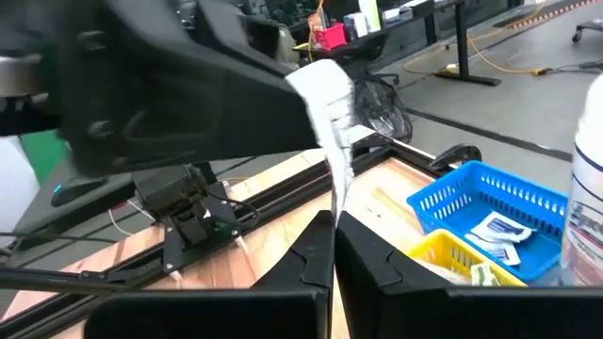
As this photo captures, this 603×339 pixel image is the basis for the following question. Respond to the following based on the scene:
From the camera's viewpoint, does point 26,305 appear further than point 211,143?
Yes

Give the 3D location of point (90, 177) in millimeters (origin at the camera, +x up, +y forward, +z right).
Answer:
(-3, 94, -67)

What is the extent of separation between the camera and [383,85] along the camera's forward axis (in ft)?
7.820

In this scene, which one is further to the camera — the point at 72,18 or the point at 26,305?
the point at 26,305

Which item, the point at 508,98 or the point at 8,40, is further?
the point at 508,98

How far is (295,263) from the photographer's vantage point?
2.61 inches

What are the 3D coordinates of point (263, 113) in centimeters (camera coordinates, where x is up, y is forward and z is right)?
(1.6, 8.9, -1.3)

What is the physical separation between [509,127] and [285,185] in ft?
6.851

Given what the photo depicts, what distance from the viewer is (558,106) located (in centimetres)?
209.3

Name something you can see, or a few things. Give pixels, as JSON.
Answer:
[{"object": "white packet", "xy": [335, 204]}]

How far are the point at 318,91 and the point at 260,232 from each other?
1.417 ft

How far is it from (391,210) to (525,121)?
7.034 ft

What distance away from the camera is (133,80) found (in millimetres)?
94

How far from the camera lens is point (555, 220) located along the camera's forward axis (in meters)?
0.314

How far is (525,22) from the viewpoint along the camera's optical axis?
12.367 feet

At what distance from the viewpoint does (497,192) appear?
370mm

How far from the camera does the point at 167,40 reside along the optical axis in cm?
8.9

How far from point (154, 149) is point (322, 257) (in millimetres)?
66
